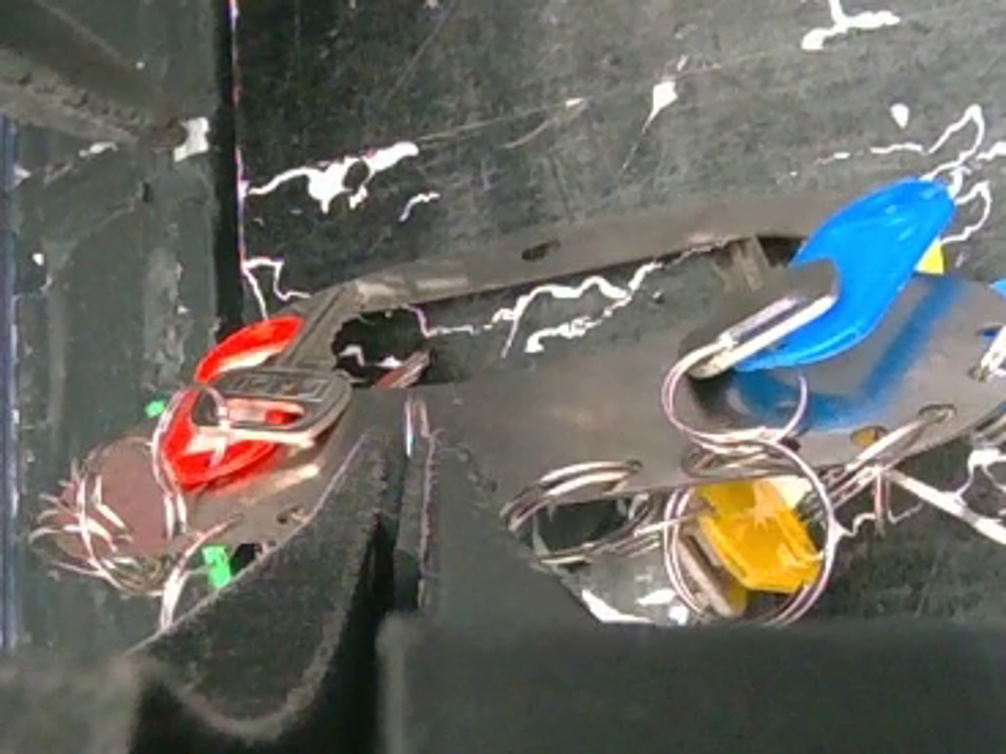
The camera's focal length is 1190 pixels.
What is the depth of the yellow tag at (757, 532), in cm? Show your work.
Physical size ≈ 1.3 cm
Edges: (719, 558), (794, 508)
Apparent size = √((794 - 719)² + (558 - 508)²) = 90 px
Depth = focal length × physical size / apparent size = 1190 × 1.3 / 90 = 17.2 cm
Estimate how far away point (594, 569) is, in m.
0.205
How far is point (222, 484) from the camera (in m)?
0.188
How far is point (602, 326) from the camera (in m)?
0.219
